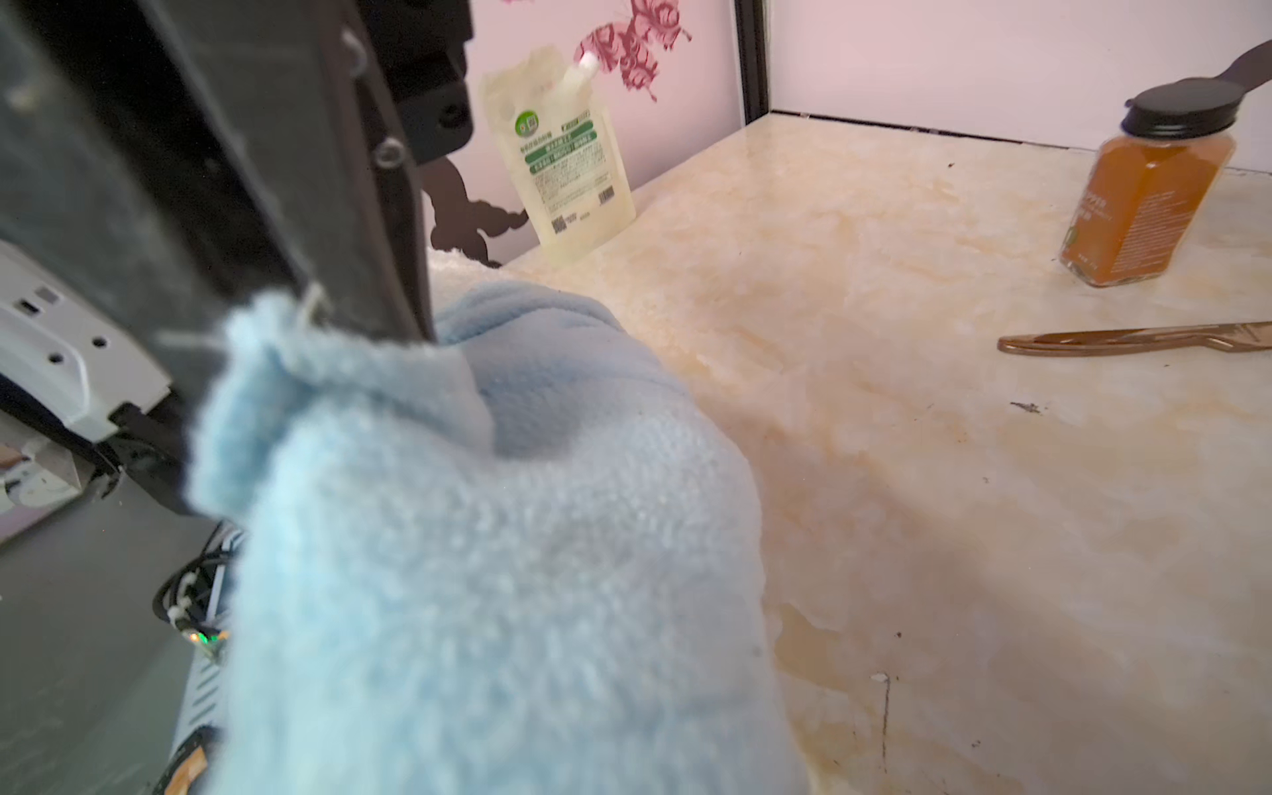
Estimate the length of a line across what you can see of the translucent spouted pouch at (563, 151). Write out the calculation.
Physical size ≈ 13.4 cm
Opposite edges: (510, 173), (614, 131)
Apparent size = √((614 − 510)² + (173 − 131)²) = 112 px
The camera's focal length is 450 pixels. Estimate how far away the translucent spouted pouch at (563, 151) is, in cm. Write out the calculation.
Distance = focal length × physical size ÷ apparent size = 450 × 13.4 ÷ 112 = 53.8 cm
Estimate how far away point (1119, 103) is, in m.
0.41
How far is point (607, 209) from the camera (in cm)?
56.0
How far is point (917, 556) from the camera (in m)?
0.23
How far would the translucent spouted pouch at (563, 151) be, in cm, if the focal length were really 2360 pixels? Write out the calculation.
Distance = focal length × physical size ÷ apparent size = 2360 × 13.4 ÷ 112 = 282.4 cm
